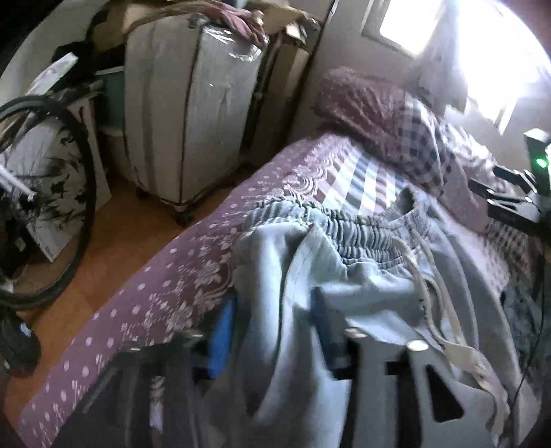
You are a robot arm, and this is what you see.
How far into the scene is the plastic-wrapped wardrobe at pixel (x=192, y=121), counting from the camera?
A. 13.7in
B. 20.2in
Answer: B
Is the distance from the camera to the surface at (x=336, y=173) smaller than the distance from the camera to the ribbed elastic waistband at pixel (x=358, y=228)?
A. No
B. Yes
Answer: A
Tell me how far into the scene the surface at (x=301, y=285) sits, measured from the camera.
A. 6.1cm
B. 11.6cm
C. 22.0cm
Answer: B
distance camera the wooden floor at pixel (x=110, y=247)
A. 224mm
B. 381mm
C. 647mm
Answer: C
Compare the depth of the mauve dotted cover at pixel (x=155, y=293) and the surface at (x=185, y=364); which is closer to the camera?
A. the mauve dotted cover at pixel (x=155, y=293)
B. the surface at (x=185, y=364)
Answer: B
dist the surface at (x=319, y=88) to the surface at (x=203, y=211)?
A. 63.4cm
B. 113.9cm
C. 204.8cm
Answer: A
